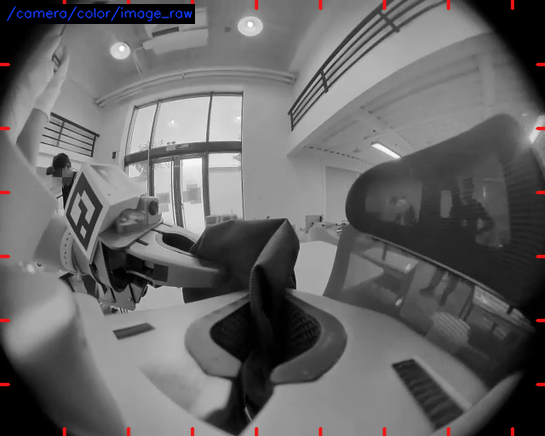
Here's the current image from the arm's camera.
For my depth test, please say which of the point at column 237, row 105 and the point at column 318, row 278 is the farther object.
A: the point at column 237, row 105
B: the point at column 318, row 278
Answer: A: the point at column 237, row 105
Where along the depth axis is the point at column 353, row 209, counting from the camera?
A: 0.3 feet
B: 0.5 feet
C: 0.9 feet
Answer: C: 0.9 feet
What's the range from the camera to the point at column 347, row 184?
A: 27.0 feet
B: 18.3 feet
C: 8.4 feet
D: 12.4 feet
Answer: D: 12.4 feet
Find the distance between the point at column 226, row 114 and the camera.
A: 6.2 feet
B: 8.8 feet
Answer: B: 8.8 feet
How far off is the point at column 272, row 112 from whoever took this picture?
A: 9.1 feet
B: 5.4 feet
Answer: A: 9.1 feet
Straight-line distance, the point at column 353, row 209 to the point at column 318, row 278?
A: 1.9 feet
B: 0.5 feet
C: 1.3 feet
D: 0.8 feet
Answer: C: 1.3 feet
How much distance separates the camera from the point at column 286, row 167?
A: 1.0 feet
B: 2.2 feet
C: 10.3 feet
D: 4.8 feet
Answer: C: 10.3 feet
